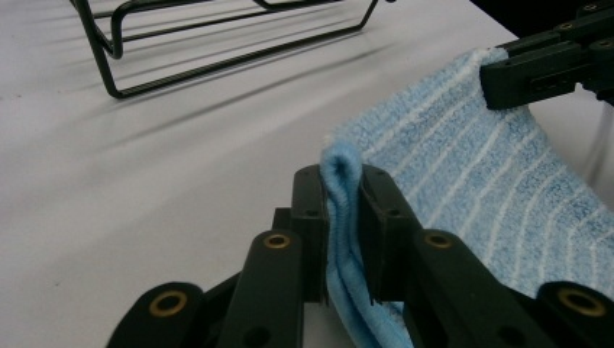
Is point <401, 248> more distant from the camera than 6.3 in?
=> nope
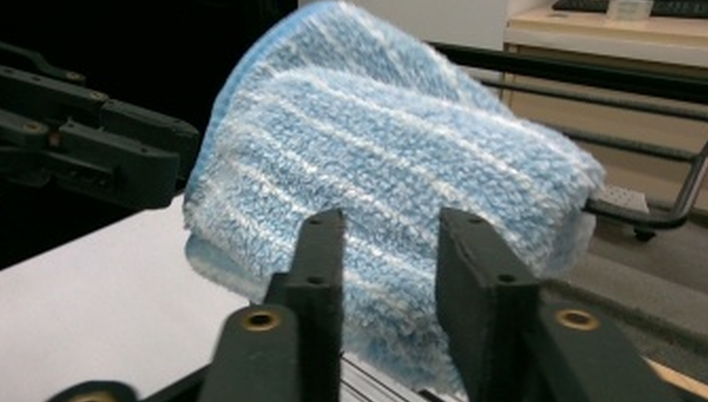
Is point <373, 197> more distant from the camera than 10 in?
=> nope
